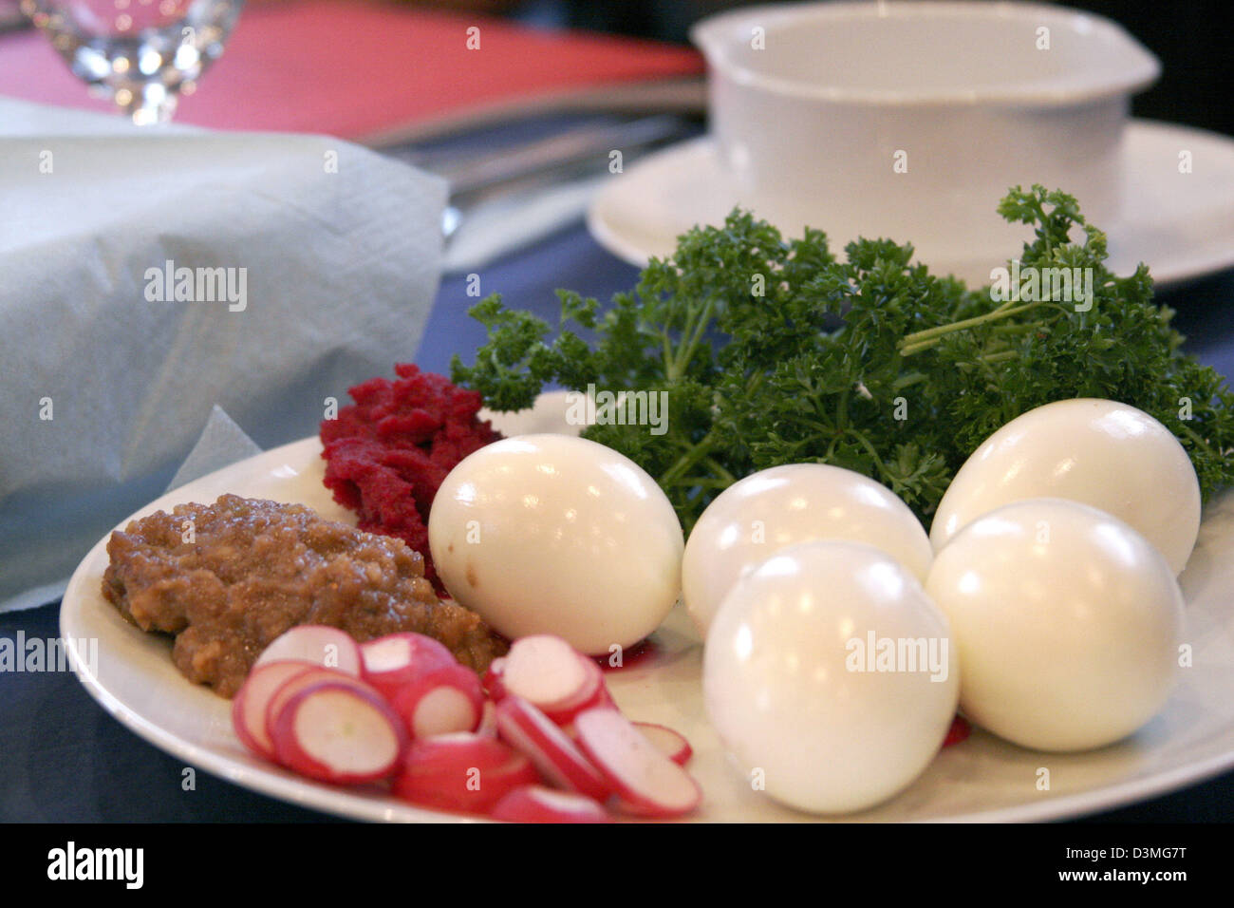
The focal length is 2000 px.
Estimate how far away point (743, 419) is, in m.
0.457
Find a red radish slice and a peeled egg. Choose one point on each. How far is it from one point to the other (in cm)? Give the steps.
Red radish slice: at (461, 772), depth ≈ 34.9 cm
Peeled egg: at (830, 674), depth ≈ 35.1 cm
Gap in the image plane ≈ 6.7 cm
Depth gap = 35.1 - 34.9 = 0.2 cm
Straight-line distance = √(gap in the image plane² + depth gap²) = √(6.7² + 0.2²) = 6.7 cm
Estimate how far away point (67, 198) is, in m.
0.503
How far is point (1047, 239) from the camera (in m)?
0.456
